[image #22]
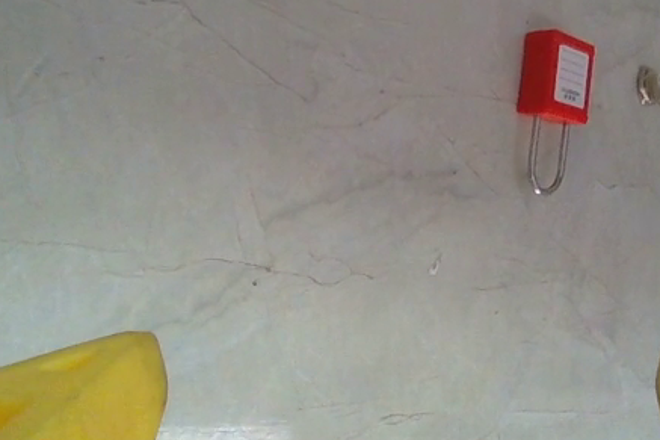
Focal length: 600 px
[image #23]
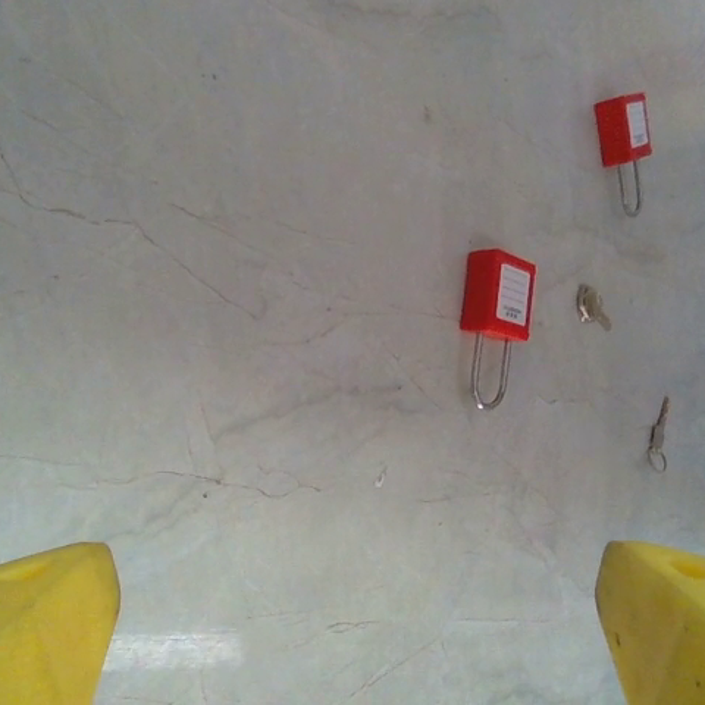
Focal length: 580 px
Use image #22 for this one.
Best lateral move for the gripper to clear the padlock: left.
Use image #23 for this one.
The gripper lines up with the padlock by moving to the right.
